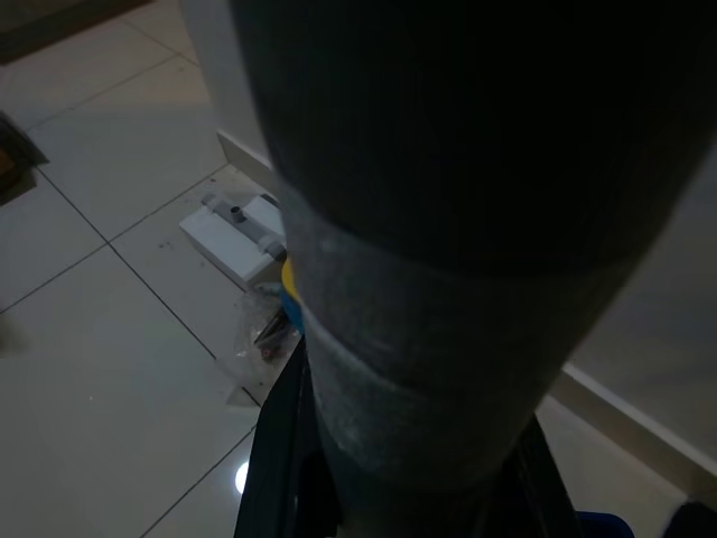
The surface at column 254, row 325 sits 33 in from the camera.
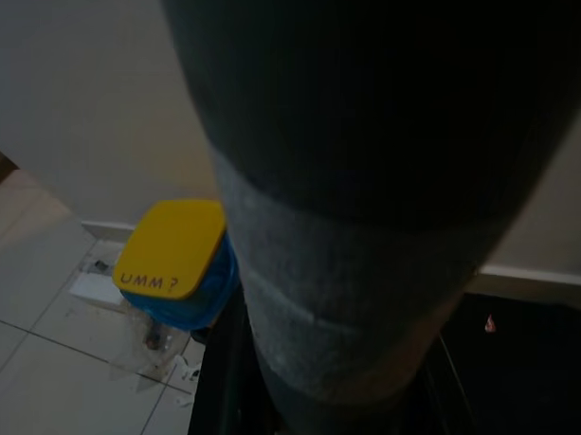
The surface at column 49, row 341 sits 42 in from the camera.
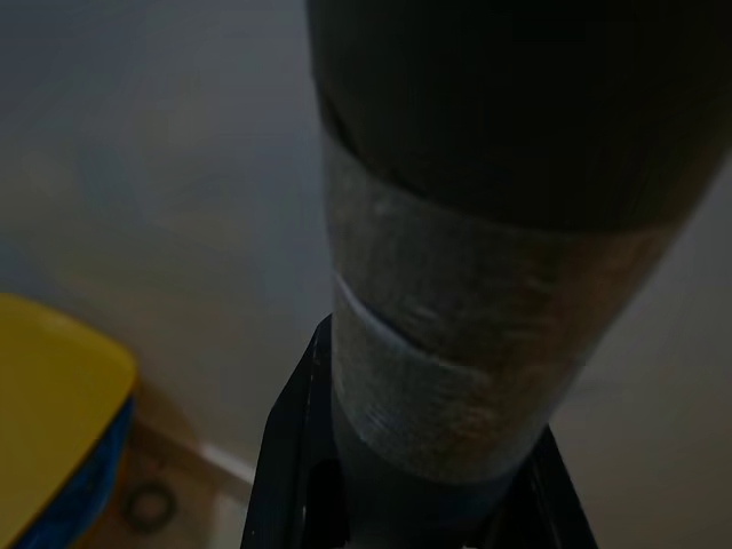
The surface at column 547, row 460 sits 3 in from the camera.
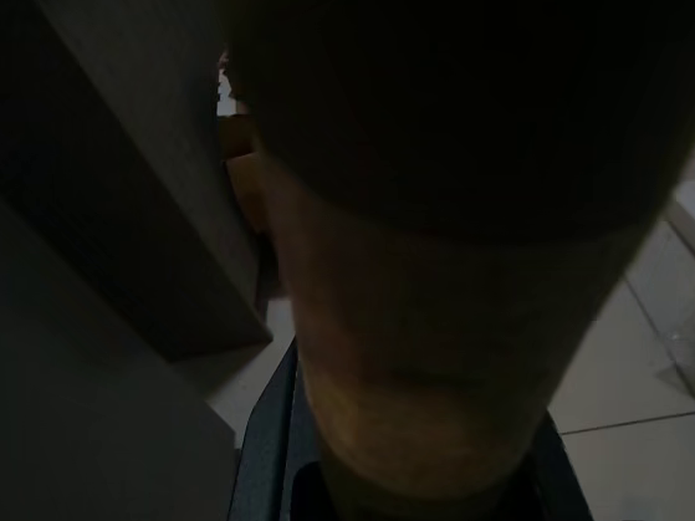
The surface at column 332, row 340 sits 2 in from the camera.
